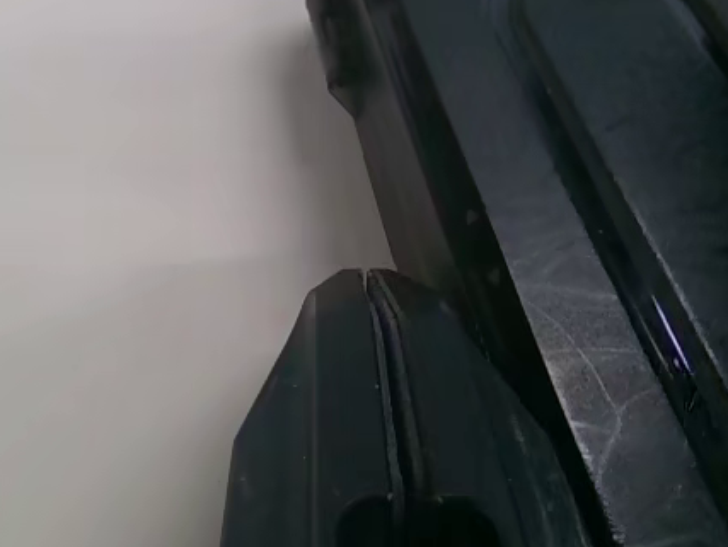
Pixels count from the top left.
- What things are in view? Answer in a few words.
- Black gripper jaws, a scuffed black ridged object, a pale plain surface
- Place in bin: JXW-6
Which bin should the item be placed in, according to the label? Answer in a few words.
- Bin JXW-6
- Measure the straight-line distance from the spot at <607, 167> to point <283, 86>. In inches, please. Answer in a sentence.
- The Euclidean distance from the spot at <607, 167> to point <283, 86> measures 2.7 inches.
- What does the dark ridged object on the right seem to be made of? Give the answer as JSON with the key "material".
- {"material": "plastic"}
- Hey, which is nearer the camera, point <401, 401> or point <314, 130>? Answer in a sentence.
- Of the two, point <401, 401> and point <314, 130>, the one nearest the camera is point <401, 401>.
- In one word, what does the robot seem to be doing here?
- Reaching
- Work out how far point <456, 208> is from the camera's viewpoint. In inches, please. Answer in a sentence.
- By my estimate, point <456, 208> is 3.6 inches from the camera.
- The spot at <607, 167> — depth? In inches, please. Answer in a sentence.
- The distance between the lens and the spot at <607, 167> is 3.7 inches.
